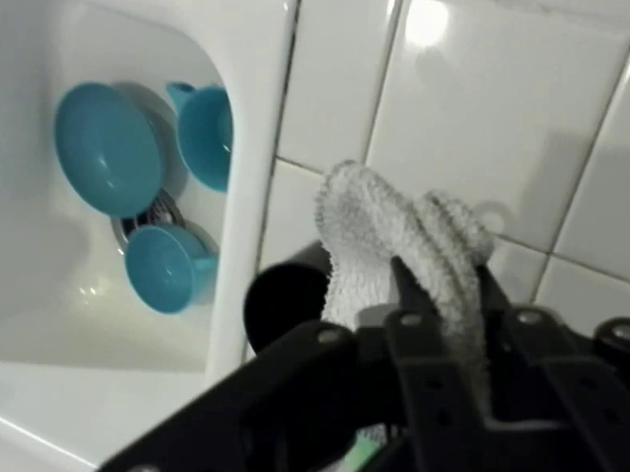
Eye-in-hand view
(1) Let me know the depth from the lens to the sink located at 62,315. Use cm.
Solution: 76.3 cm
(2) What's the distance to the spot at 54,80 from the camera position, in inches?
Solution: 26.5 in
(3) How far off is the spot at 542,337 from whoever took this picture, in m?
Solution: 0.120 m
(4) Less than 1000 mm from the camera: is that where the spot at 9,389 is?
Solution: Yes
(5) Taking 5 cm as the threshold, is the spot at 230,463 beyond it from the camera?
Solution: Yes
